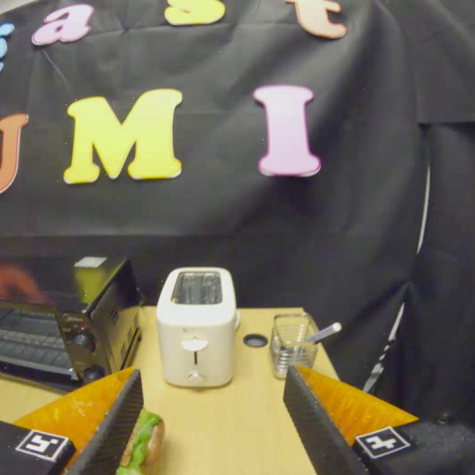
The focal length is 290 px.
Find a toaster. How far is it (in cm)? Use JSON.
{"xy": [196, 314], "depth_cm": 45.6}
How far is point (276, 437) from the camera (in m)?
0.364
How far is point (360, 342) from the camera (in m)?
0.884
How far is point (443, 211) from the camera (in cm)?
60.5
